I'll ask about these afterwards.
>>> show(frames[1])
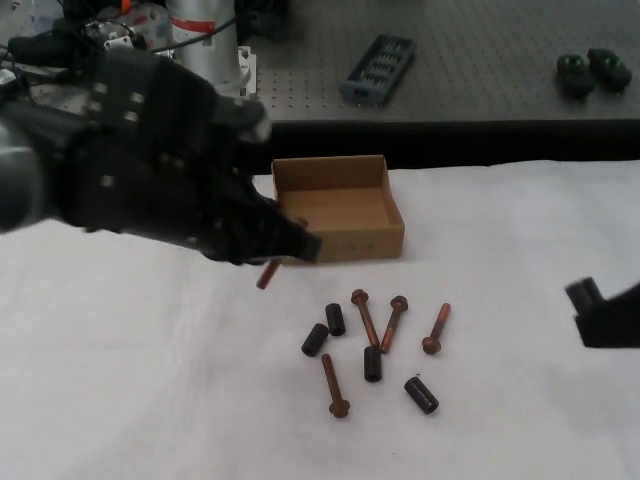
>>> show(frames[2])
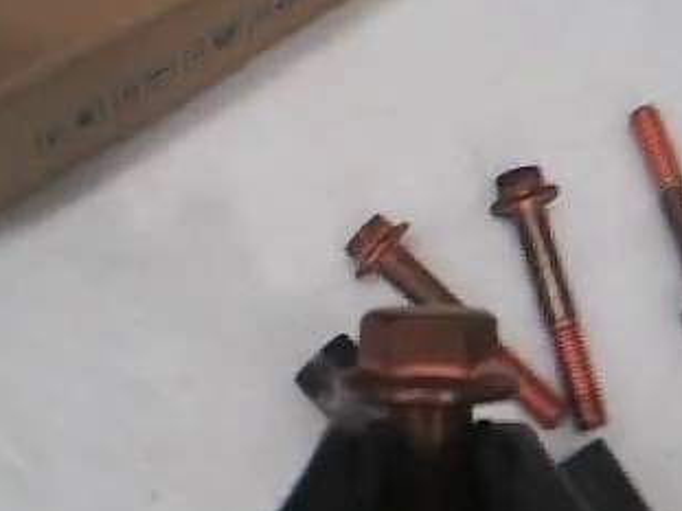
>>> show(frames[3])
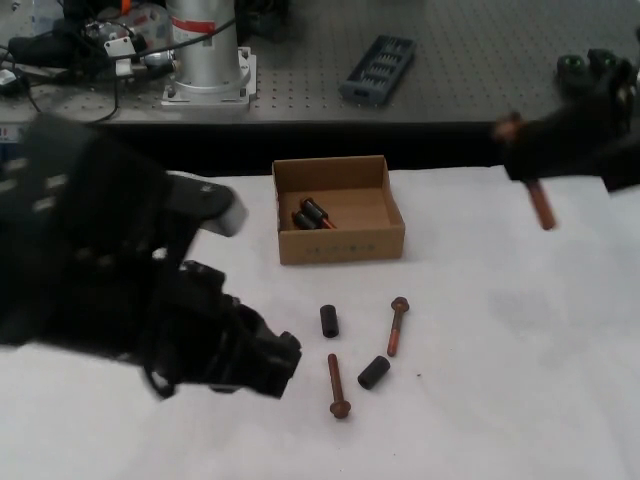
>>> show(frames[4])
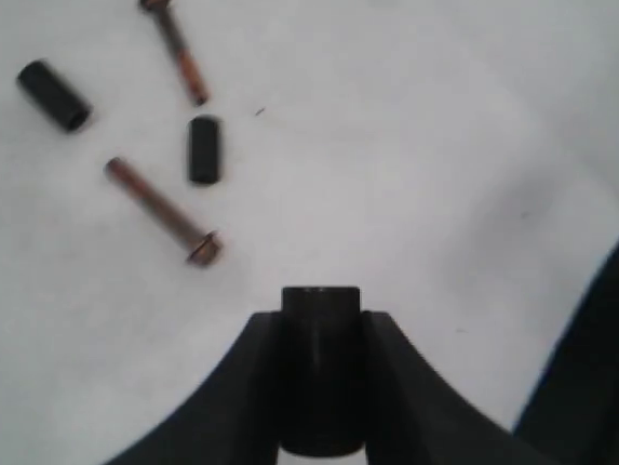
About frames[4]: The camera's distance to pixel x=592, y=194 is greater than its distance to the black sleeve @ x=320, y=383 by 35.8 cm.
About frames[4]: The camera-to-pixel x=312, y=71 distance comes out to 40.0 cm.
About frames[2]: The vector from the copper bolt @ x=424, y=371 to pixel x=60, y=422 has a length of 18.0 cm.
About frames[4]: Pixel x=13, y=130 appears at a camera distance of 30.9 cm.
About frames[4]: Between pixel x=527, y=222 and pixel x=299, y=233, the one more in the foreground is pixel x=299, y=233.
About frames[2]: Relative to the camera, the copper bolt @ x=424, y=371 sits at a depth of 10.5 cm.
